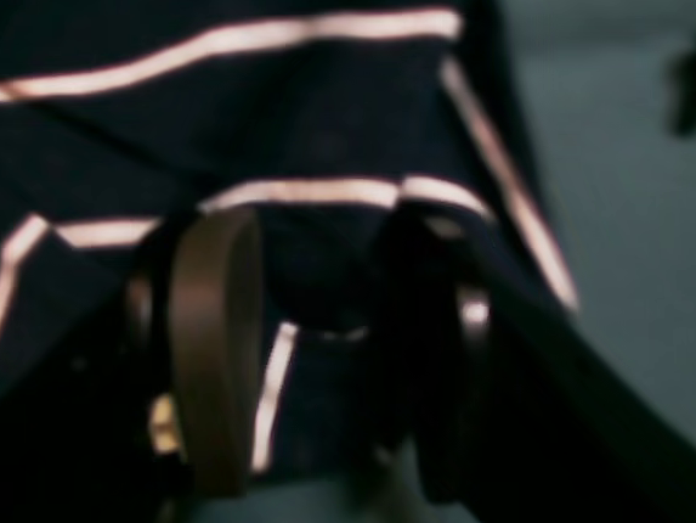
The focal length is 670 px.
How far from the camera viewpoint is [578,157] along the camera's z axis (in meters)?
0.123

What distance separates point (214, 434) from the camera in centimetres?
8.9

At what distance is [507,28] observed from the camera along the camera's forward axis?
12.1 cm

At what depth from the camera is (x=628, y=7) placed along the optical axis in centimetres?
12.1

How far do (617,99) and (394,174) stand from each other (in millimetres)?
42

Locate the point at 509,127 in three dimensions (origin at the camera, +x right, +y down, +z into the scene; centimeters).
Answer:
(2.8, -2.3, 11.7)

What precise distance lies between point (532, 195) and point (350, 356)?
0.043 meters

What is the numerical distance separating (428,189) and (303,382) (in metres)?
0.040

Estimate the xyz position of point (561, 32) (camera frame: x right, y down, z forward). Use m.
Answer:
(0.039, -0.041, 0.124)

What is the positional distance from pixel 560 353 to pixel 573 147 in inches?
2.22

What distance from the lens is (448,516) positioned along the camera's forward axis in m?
0.129

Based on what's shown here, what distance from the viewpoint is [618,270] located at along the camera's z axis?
0.120 m

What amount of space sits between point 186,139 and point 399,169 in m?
0.042

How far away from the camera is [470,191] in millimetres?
115

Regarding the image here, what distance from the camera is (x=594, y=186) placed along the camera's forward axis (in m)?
0.121

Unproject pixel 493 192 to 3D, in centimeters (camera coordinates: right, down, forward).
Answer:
(2.5, -1.2, 11.6)

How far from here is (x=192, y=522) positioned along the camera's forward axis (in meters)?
0.150
